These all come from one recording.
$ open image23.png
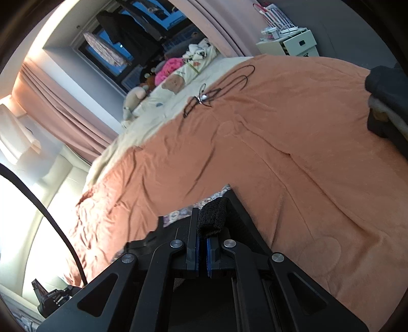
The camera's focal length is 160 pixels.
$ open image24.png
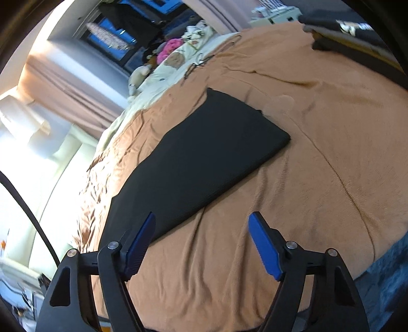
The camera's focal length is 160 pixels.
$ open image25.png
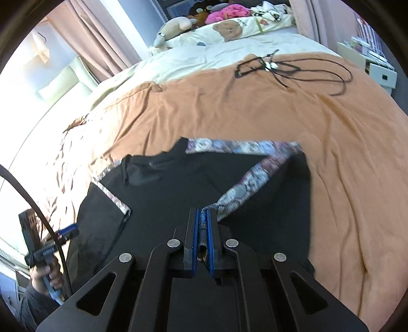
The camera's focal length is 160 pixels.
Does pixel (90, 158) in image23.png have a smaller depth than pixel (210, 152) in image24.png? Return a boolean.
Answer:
False
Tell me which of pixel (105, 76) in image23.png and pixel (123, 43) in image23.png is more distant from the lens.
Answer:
Pixel (105, 76) in image23.png
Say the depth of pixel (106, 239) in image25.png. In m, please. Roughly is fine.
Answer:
About 0.3 metres
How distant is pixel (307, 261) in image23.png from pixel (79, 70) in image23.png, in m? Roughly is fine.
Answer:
About 2.4 metres
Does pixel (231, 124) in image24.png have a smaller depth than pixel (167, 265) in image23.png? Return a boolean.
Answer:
False
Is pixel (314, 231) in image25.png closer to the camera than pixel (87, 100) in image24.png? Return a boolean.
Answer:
True
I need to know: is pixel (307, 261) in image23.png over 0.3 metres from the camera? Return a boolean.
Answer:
False
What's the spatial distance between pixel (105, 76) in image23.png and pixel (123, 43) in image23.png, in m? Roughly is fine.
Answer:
About 0.6 metres
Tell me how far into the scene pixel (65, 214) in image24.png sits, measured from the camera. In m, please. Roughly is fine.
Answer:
About 1.0 metres
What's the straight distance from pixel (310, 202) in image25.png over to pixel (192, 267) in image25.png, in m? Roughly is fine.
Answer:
About 0.2 metres
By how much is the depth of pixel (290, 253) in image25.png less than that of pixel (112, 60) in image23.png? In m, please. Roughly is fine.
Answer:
1.2 metres
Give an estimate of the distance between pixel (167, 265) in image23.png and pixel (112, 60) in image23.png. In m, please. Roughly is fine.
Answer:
About 2.1 metres
